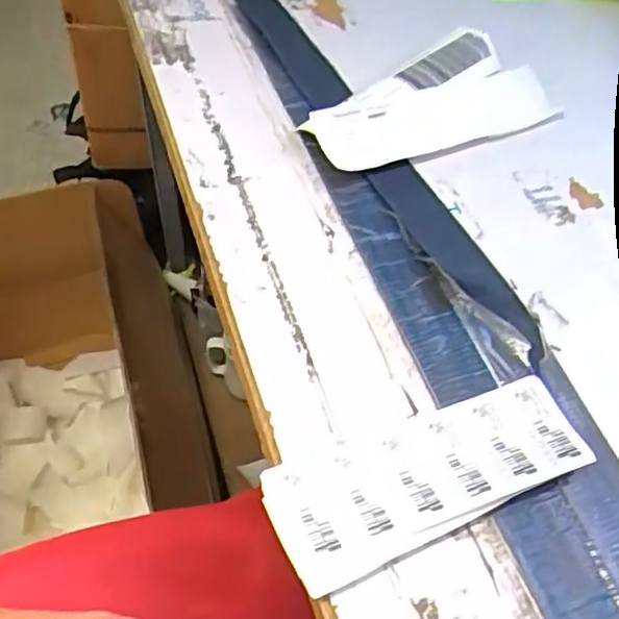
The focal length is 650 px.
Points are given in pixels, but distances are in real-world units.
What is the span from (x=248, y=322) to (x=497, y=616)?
0.197 metres

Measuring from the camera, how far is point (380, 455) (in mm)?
318

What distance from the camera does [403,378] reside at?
1.188ft

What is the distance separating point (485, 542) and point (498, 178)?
0.264 m

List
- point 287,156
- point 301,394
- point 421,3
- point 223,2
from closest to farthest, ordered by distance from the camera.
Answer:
point 301,394
point 287,156
point 223,2
point 421,3

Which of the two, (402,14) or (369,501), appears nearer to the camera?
(369,501)

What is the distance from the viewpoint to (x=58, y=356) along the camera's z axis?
3.896ft

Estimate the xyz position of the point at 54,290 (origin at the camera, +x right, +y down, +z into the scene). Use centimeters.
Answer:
(-42.0, -3.2, 107.6)

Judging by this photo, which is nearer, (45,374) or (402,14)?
(402,14)

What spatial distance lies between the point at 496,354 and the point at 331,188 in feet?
0.542

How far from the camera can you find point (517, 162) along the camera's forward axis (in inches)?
18.87

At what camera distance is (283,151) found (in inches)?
18.82

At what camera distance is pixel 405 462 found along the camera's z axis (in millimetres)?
317

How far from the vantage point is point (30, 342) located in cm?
114.8

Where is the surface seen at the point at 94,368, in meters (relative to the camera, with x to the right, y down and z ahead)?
(-0.384, 0.105, 1.166)

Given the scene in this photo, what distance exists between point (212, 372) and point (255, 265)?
62.2 centimetres

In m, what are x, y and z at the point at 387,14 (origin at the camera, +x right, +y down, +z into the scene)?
(0.106, -0.403, 0.891)

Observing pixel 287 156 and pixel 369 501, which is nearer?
pixel 369 501

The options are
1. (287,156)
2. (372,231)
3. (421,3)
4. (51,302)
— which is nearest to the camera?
(372,231)

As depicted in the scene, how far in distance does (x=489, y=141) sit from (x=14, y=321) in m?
0.899

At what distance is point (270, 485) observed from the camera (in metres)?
0.308

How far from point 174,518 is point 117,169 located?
80.5cm

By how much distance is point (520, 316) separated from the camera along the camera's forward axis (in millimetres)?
390
